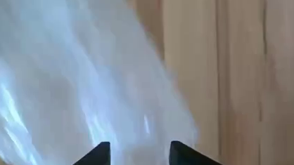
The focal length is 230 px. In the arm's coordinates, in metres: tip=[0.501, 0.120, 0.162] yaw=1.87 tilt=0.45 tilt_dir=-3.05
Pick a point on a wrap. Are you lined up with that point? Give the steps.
Wrap: pixel (58, 92)
Spot straight below the gripper: (117, 140)
Error right in the picture: about -0.067 m
Error up in the picture: about 0.054 m
Picture right, in the arm's axes = (cos(yaw), sin(yaw)) = (cos(1.87), sin(1.87)) = (-0.295, 0.956)
Picture up, in the arm's axes = (-sin(yaw), cos(yaw)) = (-0.956, -0.295)
Move = error right * picture right + error up * picture up = -0.067 * (-0.295, 0.956) + 0.054 * (-0.956, -0.295) = (-0.032, -0.080) m
New position = tip + move = (0.501, 0.120) + (-0.032, -0.080) = (0.469, 0.040) m
Length of the move = sqrt((-0.032)^2 + (-0.080)^2) = 0.086 m
Lined up (within 0.02 m)? 0.086 >= 0.02, so no
